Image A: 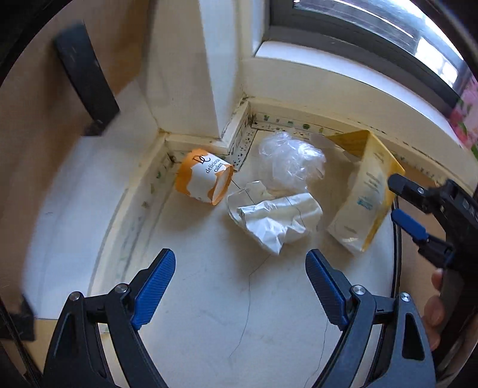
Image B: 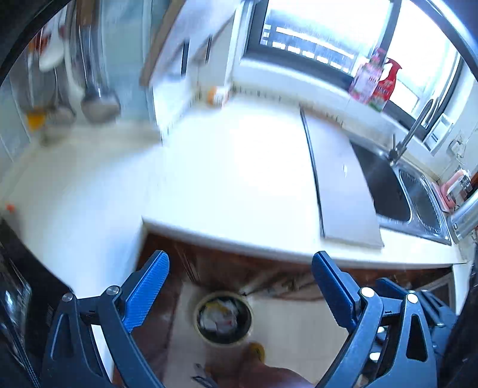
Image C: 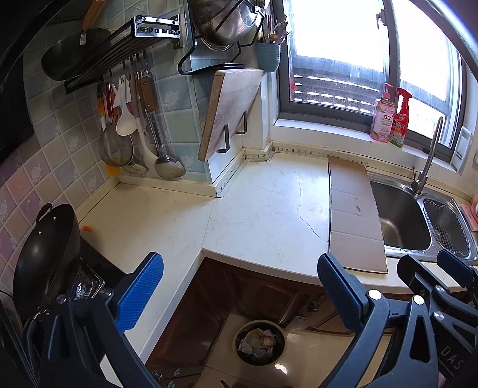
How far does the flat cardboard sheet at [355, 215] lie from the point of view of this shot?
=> 43.8 centimetres
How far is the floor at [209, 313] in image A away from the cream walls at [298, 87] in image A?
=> 29.8 centimetres
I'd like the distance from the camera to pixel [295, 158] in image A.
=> 18.0 centimetres
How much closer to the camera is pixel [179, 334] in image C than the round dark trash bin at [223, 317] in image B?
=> 29.0 centimetres
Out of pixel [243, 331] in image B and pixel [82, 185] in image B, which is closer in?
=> pixel [82, 185] in image B
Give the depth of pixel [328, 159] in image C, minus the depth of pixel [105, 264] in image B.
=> 48.2 centimetres
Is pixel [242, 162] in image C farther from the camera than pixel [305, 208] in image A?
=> yes
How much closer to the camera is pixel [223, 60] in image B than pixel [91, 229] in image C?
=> 7.9 centimetres
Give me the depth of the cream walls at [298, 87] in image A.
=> 20.5 centimetres
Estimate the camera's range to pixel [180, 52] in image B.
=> 21.6 centimetres
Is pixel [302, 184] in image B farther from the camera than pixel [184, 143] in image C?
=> no
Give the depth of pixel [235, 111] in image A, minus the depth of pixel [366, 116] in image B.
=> -31.9 centimetres
